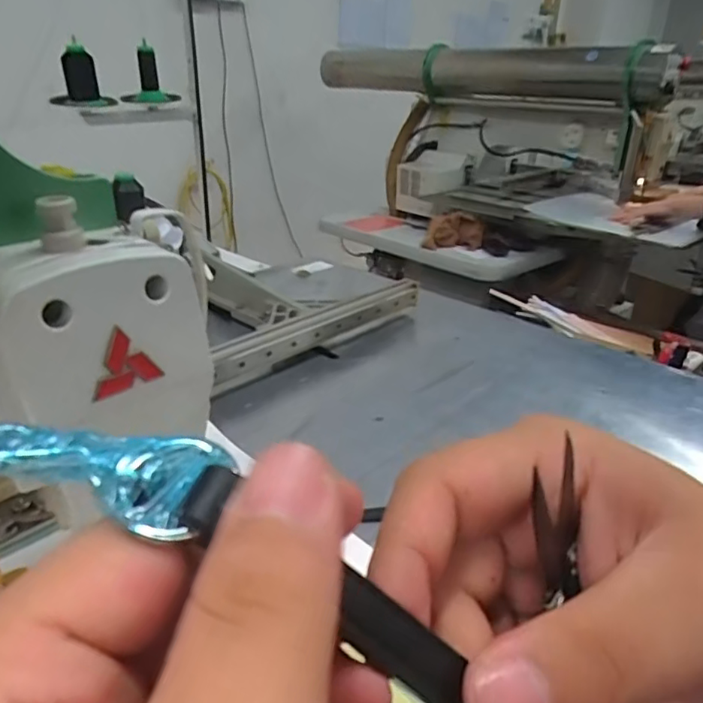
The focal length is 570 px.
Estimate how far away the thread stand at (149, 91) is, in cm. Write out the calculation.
Opposite edges: (50, 97), (179, 102)
Real size ≈ 23.8 cm
Apparent size = √((179 − 50)² + (102 − 97)²) = 129 px
Distance = focal length × real size ÷ apparent size = 570 × 23.8 ÷ 129 = 105.2 cm
